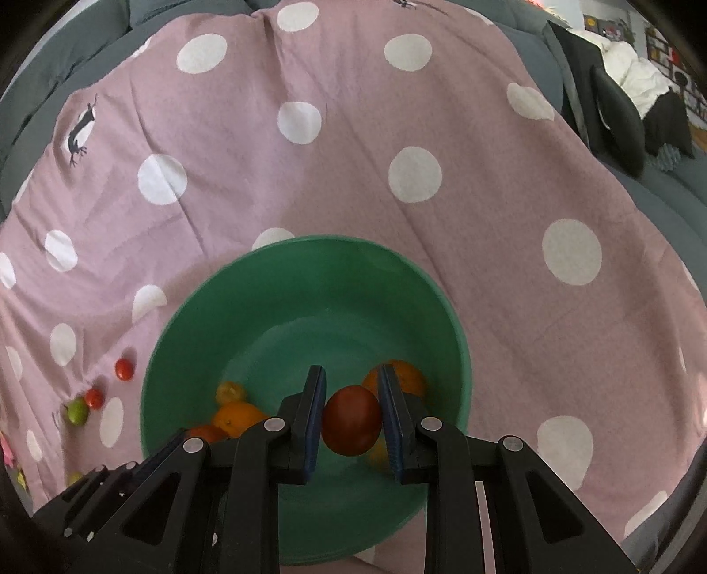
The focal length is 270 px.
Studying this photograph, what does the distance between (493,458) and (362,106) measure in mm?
367

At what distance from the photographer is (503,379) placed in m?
0.196

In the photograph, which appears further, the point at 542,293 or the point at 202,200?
the point at 202,200

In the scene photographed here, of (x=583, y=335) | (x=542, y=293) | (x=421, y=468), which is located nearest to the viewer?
(x=421, y=468)

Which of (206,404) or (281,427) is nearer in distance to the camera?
(281,427)

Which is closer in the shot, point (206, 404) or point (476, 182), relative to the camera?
point (206, 404)

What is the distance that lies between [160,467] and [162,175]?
331 mm

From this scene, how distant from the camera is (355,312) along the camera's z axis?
0.218 m

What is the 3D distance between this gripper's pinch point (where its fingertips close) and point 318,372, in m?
0.025

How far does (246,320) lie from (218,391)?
2.54 inches

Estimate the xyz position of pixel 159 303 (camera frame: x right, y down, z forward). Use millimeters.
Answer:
(-272, 1, 315)

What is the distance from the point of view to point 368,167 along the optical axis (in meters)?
0.304

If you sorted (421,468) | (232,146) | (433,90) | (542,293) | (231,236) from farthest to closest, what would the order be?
(231,236) → (232,146) → (433,90) → (542,293) → (421,468)

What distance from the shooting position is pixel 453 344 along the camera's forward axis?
12.7 centimetres

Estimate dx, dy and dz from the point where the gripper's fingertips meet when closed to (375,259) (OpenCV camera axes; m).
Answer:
(0.014, -0.064, 0.047)

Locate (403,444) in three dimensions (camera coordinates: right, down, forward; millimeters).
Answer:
(15, 43, 73)

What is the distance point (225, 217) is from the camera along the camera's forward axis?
0.318m

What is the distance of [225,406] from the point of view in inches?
6.61

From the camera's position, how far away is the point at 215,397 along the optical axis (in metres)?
0.196

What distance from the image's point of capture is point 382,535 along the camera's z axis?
75 mm

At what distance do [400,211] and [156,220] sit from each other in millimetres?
306

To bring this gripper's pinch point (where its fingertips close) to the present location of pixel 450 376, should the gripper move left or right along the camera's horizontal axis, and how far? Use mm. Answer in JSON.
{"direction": "right", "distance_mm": 48}

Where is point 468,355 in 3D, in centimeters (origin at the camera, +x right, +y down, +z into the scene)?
(5.4, 2.4, 11.6)

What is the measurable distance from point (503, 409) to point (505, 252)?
150mm

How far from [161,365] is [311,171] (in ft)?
0.943

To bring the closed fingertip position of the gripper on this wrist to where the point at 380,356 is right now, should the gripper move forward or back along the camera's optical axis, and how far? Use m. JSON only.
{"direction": "forward", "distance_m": 0.073}

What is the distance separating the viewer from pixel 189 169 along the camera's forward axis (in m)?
0.262
